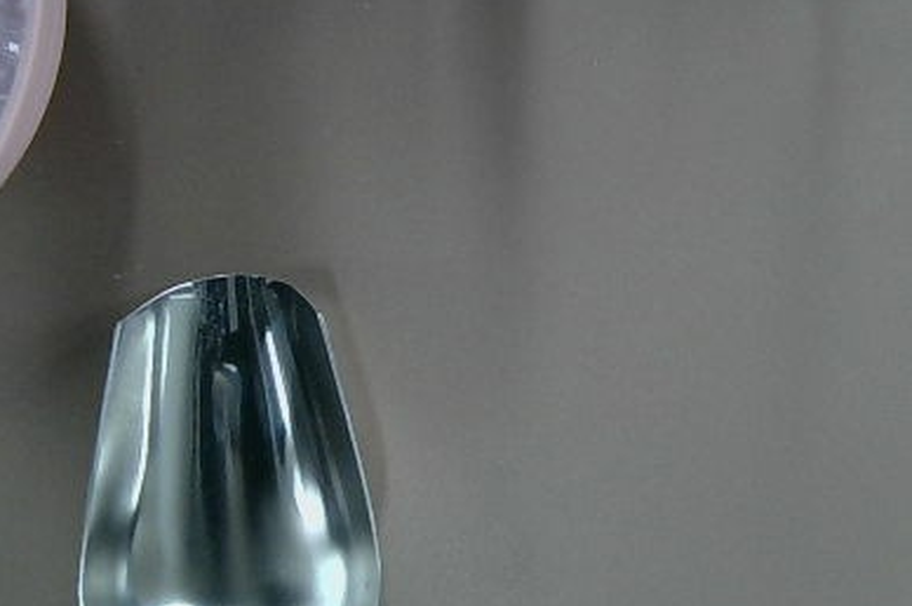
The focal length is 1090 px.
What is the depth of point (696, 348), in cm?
38.4
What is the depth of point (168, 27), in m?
0.371
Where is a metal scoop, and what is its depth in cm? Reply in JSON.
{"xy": [231, 555], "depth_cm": 35.6}
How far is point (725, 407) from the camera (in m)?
0.387
